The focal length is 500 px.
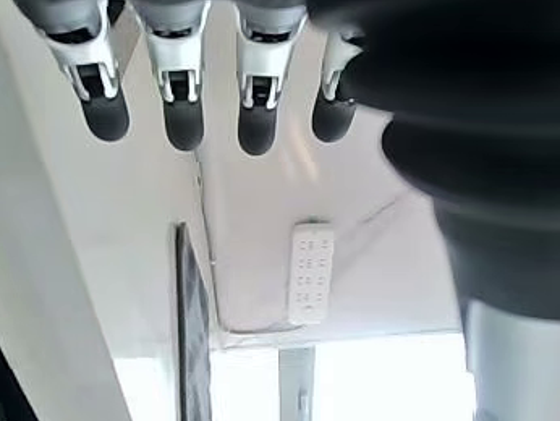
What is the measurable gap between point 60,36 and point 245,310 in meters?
0.842

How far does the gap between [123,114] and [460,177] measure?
0.382ft

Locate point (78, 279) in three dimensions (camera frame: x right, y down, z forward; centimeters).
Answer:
(-7.4, 2.5, 18.0)

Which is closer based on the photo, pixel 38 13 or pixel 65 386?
pixel 38 13

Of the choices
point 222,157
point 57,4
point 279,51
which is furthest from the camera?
point 222,157

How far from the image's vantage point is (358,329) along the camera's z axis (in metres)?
0.980

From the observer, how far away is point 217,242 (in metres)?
0.838

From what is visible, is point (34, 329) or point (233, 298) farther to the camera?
point (233, 298)

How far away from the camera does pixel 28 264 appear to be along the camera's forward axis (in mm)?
179

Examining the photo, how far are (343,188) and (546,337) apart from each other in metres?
0.745

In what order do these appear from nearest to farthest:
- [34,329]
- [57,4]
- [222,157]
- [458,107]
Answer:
[458,107], [57,4], [34,329], [222,157]

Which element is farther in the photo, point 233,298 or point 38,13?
point 233,298

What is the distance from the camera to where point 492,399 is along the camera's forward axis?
3.20 inches

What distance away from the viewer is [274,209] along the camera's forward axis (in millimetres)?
817

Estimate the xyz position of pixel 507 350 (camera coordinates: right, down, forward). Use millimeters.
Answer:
(34, 21, 75)

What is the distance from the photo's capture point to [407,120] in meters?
0.069

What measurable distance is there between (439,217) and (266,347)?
0.951 m

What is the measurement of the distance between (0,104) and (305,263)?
740 millimetres

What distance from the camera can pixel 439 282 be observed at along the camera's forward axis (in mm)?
935

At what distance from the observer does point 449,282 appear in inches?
36.94

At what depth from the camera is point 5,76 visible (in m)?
0.142

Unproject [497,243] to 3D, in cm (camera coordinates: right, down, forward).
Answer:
(2.8, 0.5, 6.8)

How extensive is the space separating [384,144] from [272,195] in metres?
0.727
